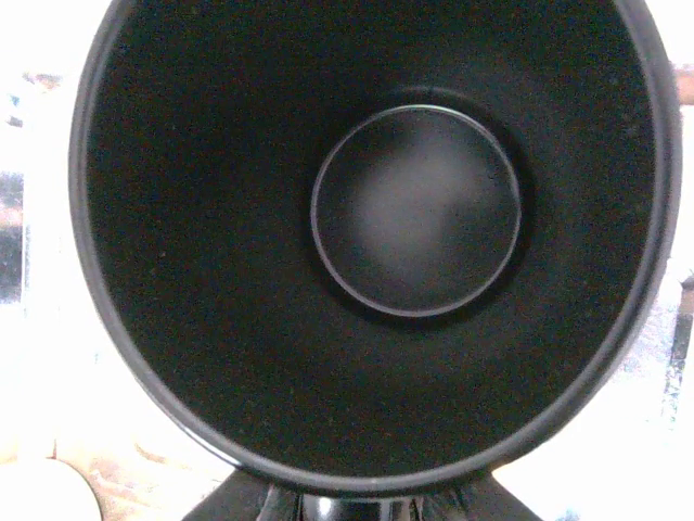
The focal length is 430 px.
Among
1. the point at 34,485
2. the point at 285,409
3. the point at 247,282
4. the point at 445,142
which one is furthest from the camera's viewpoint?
the point at 34,485

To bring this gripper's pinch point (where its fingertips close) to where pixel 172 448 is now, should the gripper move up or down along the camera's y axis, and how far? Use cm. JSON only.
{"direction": "down", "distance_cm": 4.5}

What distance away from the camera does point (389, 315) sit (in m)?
0.13

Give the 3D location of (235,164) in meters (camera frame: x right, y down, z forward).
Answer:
(-0.026, -0.022, 0.095)

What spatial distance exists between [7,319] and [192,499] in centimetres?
12.2

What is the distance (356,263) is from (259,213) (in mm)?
38

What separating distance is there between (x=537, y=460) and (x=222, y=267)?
0.12 meters

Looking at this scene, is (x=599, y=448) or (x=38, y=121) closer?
(x=599, y=448)

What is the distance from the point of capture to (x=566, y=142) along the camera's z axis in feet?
0.25

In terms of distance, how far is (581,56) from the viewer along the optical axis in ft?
0.20

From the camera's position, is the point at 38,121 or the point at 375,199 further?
the point at 38,121

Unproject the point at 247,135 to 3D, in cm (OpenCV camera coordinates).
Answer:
(-2.3, -2.8, 9.5)

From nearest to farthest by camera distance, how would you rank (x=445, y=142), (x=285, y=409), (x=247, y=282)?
(x=285, y=409), (x=247, y=282), (x=445, y=142)

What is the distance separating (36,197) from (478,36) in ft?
0.66

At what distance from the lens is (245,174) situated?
0.328ft

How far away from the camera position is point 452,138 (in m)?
0.12

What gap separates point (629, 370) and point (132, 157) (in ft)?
0.48

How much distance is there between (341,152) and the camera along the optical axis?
5.21 inches

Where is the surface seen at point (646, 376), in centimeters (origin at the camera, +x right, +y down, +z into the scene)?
(9.1, 3.5, 13.0)

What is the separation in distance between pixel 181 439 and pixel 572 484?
0.15 m

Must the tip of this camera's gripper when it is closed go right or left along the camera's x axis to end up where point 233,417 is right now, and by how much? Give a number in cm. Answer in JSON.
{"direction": "left", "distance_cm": 1.9}

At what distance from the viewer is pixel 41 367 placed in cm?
19.6

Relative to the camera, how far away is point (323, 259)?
135 mm

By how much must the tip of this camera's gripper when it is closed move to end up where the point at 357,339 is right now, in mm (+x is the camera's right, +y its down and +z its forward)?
(0, -15, 15)

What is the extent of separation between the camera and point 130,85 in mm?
65

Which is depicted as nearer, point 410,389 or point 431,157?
point 410,389

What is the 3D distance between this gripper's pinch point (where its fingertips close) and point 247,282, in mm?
39
